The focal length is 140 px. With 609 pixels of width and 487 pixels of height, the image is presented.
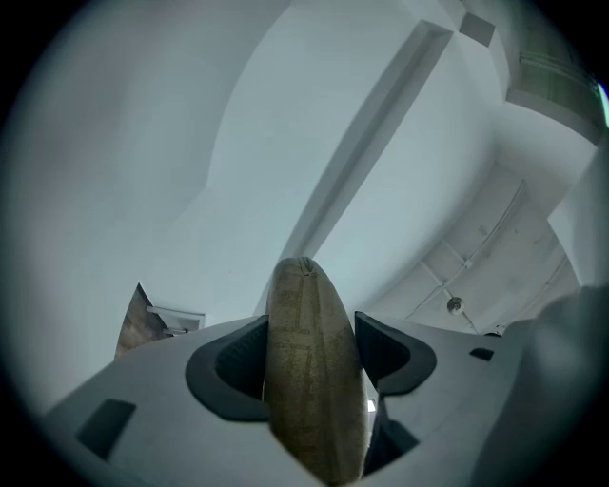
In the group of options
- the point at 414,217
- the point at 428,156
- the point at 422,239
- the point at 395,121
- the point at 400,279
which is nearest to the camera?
the point at 395,121

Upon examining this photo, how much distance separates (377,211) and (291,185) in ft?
1.95

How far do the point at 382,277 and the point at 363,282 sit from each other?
27.6cm

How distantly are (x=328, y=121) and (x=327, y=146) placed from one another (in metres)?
0.14

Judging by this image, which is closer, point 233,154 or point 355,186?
point 233,154

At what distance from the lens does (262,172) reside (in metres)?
0.72

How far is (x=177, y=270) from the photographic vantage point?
3.151 feet

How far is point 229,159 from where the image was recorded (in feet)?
2.04

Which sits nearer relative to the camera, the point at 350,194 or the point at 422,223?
the point at 350,194

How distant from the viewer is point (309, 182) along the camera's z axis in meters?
0.83

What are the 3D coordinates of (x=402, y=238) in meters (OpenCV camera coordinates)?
(0.869, -0.057, 1.236)

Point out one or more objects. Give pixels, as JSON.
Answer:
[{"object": "case", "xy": [316, 381]}]

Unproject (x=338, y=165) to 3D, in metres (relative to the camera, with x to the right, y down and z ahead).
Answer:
(0.168, -0.484, 0.804)

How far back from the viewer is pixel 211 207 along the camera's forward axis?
2.476 ft

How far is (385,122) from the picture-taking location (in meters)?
0.63

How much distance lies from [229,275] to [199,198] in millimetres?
718

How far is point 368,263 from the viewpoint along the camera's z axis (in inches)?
53.28

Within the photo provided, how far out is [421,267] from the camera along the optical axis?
175.3 centimetres
